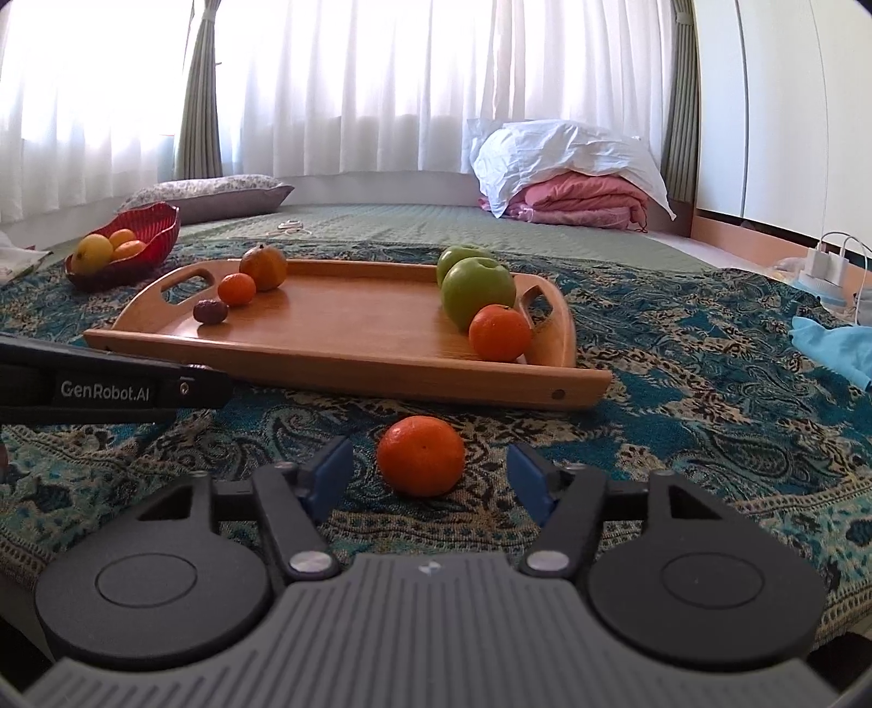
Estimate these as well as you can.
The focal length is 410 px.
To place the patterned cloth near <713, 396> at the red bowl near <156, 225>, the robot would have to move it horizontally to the left in the image.
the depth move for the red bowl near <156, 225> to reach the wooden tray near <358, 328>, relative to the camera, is closer
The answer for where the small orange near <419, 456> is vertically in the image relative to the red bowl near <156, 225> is down.
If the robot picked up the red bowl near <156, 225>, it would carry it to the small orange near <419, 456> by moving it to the right in the frame.
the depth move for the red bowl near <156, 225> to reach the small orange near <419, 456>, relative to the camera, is closer
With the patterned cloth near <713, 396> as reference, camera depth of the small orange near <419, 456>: closer.
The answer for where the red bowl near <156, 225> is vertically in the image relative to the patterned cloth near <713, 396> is up.
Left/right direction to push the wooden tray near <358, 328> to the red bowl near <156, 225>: left.
